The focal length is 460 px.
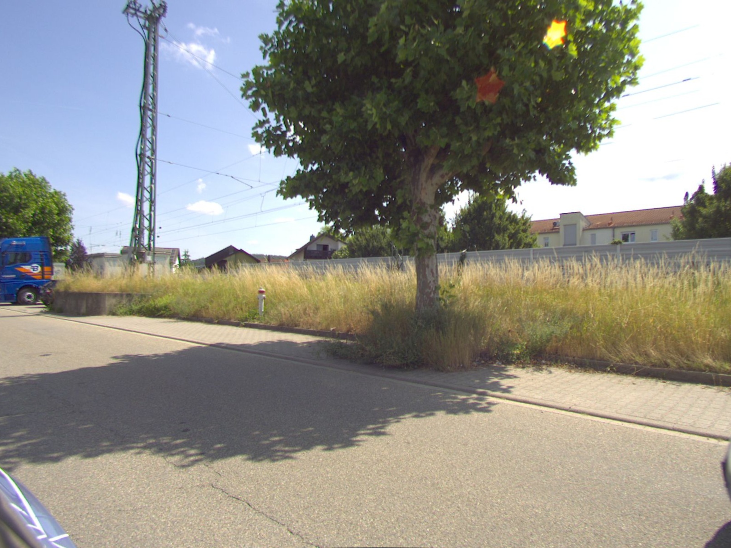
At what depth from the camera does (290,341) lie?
11.6 meters

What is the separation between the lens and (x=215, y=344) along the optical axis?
11.1 meters

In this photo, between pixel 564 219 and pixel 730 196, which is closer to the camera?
pixel 730 196

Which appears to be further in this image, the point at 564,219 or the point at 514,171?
the point at 564,219

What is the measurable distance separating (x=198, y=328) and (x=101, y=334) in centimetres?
278

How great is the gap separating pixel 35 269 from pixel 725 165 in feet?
132

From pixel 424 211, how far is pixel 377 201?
1.41 metres

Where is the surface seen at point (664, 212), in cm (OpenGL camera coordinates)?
(3146, 629, -4679)

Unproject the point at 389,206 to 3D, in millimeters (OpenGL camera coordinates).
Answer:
(547, 1485, -10312)

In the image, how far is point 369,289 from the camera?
13.0 metres

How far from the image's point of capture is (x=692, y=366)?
645 centimetres

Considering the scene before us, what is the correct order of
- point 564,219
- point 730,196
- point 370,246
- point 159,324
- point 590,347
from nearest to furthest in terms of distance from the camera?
point 590,347
point 159,324
point 730,196
point 370,246
point 564,219

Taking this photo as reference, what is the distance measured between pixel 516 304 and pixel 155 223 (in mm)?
18244

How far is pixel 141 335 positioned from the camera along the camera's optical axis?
43.1 feet

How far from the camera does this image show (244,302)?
15.5 m

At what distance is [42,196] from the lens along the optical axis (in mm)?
33482

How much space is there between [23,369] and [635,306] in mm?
10820

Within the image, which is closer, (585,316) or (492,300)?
(585,316)

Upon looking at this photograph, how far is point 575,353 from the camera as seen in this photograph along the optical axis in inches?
296

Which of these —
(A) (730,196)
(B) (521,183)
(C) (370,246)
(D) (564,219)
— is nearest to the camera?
(B) (521,183)

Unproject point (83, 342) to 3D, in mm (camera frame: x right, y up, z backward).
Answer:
(-7242, -1717, -12011)

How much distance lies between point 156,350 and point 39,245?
72.5ft

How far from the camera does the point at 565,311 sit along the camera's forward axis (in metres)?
8.76
